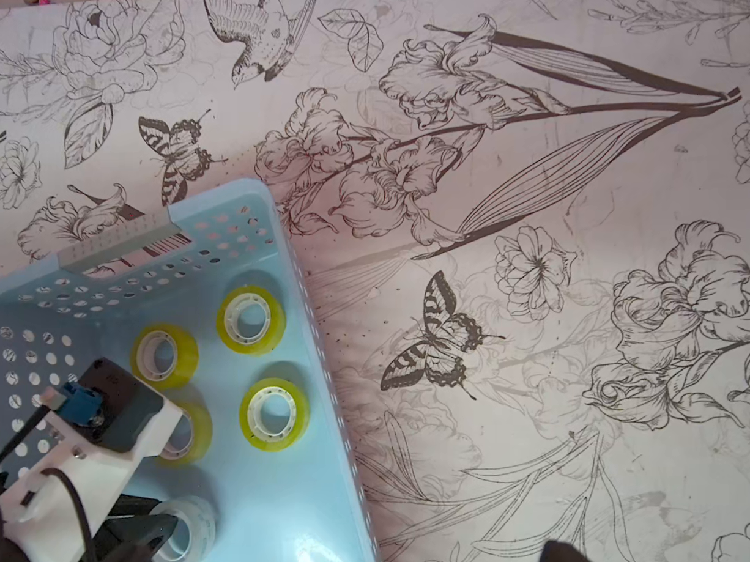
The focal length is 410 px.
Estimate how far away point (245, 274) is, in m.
0.330
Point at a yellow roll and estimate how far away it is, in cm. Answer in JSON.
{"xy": [250, 297], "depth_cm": 31.2}
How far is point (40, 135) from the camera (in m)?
0.387
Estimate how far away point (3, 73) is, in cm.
40.5
